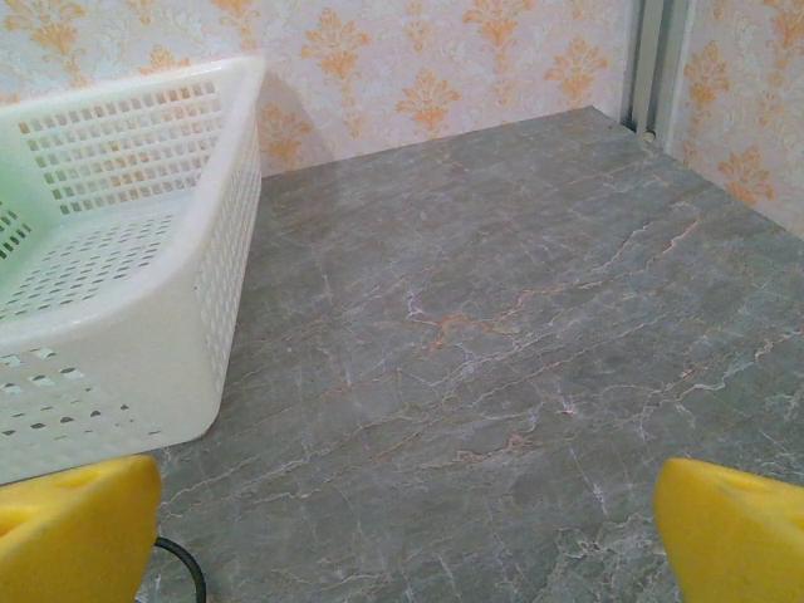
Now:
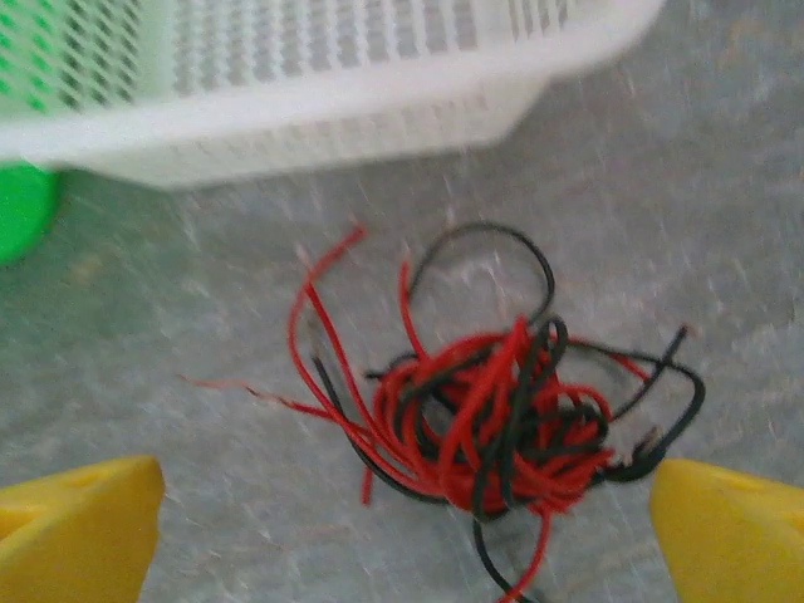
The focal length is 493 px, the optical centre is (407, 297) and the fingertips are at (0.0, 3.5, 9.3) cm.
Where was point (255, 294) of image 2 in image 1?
out of view
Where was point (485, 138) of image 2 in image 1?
[187, 435]
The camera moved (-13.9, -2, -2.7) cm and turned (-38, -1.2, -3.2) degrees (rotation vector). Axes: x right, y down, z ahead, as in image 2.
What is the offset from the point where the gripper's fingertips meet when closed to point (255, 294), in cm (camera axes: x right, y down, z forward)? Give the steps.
In image 1: out of view, so can't triangulate
Depth by eye ≈ 24.5 cm
Right of the camera = (x - centre x) * depth / focal length = (255 - 407) * 24.5 / 493 = -7.6 cm
Down from the camera = (y - centre y) * depth / focal length = (294 - 297) * 24.5 / 493 = -0.1 cm
Offset = (right, down, depth) - fingertips = (-7.6, -0.1, 24.5) - (0.0, 3.5, 9.3) = (-7.6, -3.6, 15.2) cm
Is that point where the fingertips would close? no
